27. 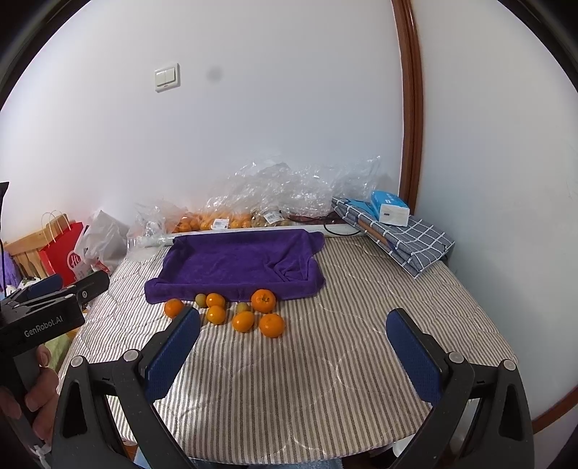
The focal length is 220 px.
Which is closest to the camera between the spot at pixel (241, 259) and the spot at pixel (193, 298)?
The spot at pixel (193, 298)
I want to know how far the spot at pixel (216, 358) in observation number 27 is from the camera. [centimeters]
29.9 centimeters
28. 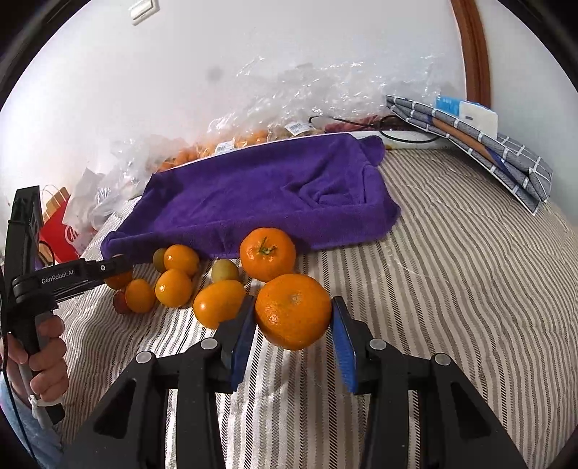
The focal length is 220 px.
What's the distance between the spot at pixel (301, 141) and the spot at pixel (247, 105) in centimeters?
22.1 centimeters
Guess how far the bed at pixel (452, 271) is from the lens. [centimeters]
14.3 centimeters
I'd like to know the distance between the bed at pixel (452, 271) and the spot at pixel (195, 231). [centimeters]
22.5 centimeters
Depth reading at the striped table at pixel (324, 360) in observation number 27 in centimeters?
29.7 centimeters
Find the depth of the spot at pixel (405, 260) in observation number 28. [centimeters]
16.3 centimeters
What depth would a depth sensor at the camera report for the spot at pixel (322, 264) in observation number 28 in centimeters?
18.0 centimeters
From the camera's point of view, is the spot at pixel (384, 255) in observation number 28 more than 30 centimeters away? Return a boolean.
False
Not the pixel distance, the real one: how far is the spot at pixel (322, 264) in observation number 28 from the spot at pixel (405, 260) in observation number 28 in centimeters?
7.0 centimeters
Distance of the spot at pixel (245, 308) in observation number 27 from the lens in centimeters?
37.0 centimeters
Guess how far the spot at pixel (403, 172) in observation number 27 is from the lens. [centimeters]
70.9 centimeters
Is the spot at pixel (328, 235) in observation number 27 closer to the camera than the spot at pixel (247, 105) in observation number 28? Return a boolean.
False
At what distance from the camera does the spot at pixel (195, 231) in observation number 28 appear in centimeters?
19.2 centimeters
